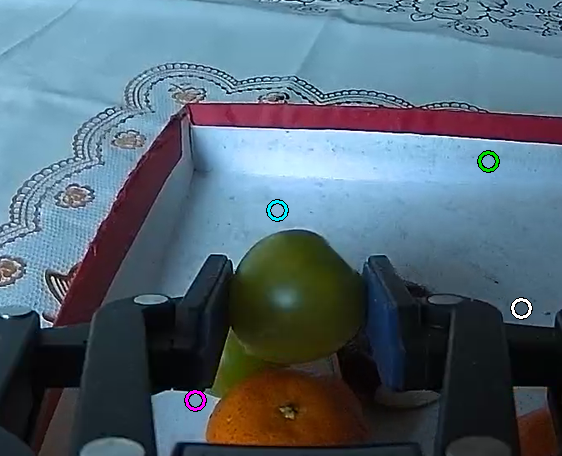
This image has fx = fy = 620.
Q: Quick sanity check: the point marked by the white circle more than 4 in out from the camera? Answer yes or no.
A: yes
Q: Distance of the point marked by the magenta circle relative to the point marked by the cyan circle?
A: Between the point marked by the cyan circle and the point marked by the magenta circle, the distance is 3.8 in.
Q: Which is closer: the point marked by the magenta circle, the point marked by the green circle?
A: Comparing how far the point marked by the magenta circle and the point marked by the green circle are from the camera, the nearer is the point marked by the magenta circle.
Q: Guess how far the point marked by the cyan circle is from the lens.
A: In this image, the depth of the point marked by the cyan circle is roughly 10.2 in.
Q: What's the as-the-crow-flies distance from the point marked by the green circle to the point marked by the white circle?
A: The real-world distance between the point marked by the green circle and the point marked by the white circle is approximately 3.0 in.
